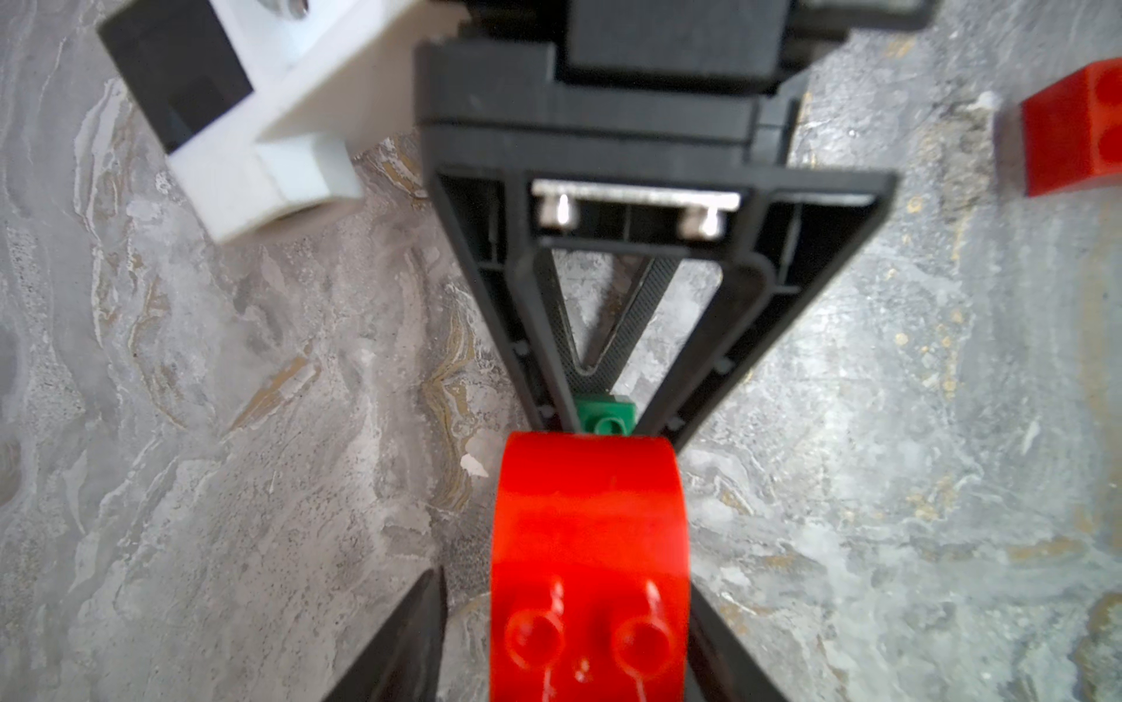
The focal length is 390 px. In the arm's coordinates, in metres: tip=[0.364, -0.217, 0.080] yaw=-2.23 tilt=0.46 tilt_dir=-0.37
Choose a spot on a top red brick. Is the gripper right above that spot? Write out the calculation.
Top red brick: at (586, 547)
Spot straight below the gripper: (551, 582)
Offset right in the picture ~ 0.010 m
Offset up in the picture ~ 0.020 m
Picture right, in the arm's axes = (cos(yaw), sin(yaw)) = (cos(-2.23), sin(-2.23)) = (-0.612, -0.790)
Picture up, in the arm's axes = (-sin(yaw), cos(yaw)) = (0.790, -0.612)
Move = offset right * picture right + offset up * picture up = 0.010 * (-0.612, -0.790) + 0.020 * (0.790, -0.612) = (0.010, -0.020) m
New position = tip + move = (0.364, -0.217) + (0.010, -0.020) = (0.374, -0.237) m
Distance to move = sqrt(0.010**2 + (-0.020)**2) = 0.022 m
Lined up (within 0.02 m)? 0.022 >= 0.02, so no
